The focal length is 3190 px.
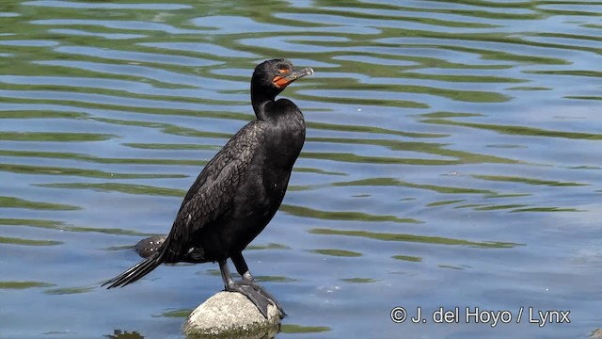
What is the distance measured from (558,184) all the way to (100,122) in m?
4.41

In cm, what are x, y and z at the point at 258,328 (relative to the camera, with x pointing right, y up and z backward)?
(-22, -83, -1666)

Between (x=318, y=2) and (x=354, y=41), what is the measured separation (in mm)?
3167

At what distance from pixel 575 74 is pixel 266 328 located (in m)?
10.4

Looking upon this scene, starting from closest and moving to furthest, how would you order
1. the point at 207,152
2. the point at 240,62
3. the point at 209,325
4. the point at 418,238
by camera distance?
the point at 209,325 < the point at 418,238 < the point at 207,152 < the point at 240,62

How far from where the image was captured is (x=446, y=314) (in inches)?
666

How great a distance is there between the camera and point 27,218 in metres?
20.5

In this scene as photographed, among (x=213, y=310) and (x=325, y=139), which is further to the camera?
(x=325, y=139)

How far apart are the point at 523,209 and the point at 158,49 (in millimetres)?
8342

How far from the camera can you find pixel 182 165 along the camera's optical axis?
22.7 m

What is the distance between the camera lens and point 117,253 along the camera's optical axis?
19297mm

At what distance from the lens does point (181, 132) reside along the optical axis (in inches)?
947

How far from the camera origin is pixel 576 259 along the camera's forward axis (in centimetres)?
1862

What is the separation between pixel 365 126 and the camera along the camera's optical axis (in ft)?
79.7

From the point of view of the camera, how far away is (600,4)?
31.2 meters

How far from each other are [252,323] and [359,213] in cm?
404

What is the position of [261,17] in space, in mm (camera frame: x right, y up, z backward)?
(-382, 1452, -30453)

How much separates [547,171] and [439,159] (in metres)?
0.92

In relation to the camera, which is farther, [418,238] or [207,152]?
[207,152]

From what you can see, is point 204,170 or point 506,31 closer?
point 204,170

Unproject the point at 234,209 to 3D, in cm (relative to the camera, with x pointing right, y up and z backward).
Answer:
(-35, -21, -1677)

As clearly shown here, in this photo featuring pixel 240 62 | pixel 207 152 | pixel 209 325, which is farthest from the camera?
pixel 240 62

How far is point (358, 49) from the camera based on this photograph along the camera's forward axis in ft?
92.9
